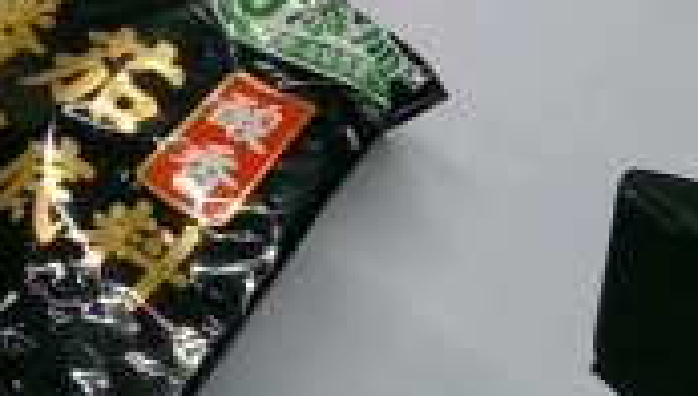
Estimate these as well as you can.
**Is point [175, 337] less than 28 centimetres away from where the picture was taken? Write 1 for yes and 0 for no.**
1

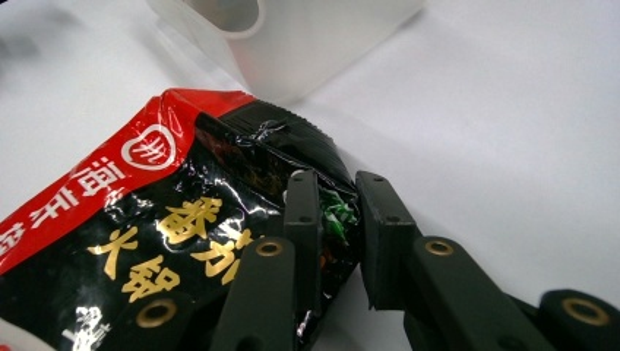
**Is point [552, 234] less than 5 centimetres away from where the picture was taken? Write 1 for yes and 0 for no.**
0

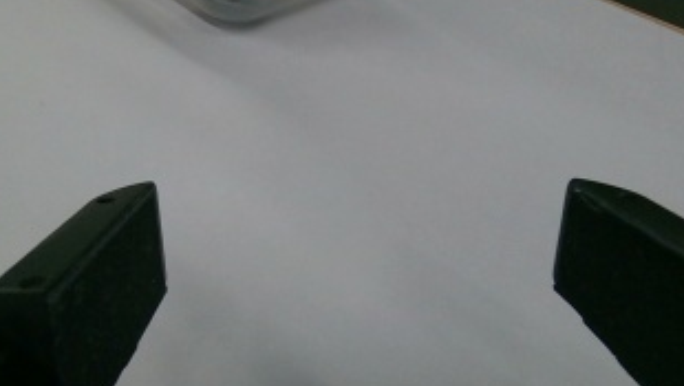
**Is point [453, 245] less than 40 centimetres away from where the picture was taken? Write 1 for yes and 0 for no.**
1

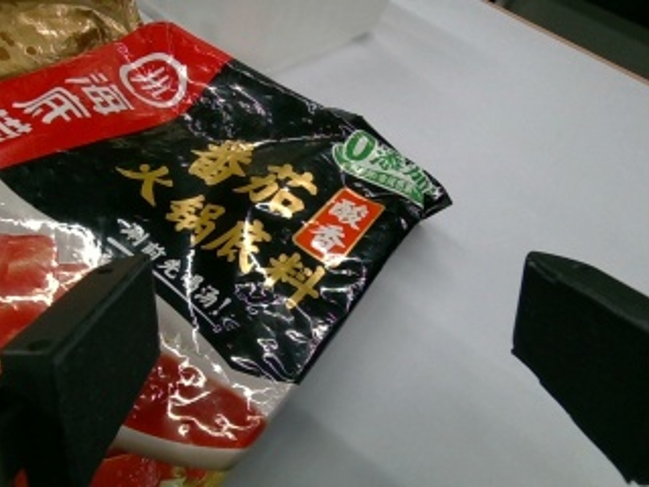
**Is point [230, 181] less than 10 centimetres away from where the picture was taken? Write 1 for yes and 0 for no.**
0

